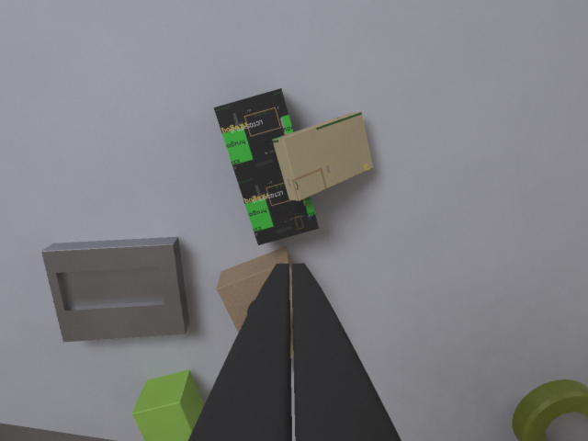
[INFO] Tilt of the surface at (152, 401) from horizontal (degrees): 90
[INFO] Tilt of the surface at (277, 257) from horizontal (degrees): 90
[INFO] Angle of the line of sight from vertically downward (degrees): 17
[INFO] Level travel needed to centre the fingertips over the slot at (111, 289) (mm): 166
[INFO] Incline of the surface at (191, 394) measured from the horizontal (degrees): 90
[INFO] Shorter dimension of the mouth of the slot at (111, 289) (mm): 34
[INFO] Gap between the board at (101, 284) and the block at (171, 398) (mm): 48
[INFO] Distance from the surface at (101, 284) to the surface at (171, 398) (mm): 112
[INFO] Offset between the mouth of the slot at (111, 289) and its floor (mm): 6
